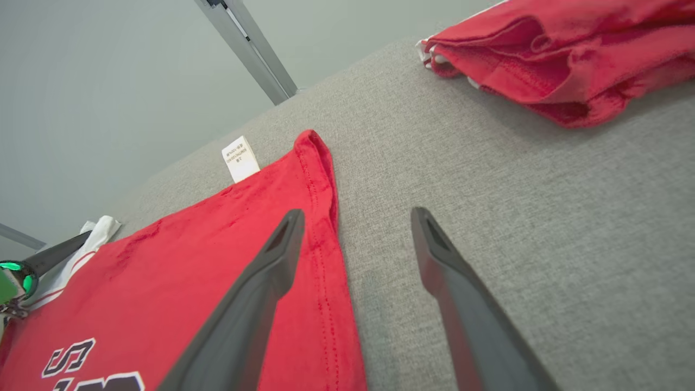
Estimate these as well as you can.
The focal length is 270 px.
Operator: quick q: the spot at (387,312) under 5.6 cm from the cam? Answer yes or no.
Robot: No.
